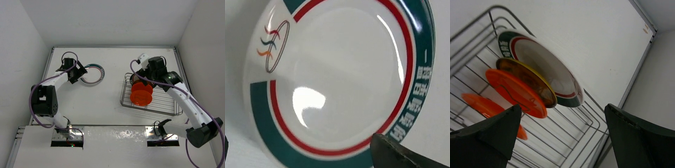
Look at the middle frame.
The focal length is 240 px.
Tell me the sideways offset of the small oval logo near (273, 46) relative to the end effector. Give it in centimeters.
1.9 centimeters left.
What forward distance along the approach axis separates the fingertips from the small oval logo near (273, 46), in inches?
2.8 inches.
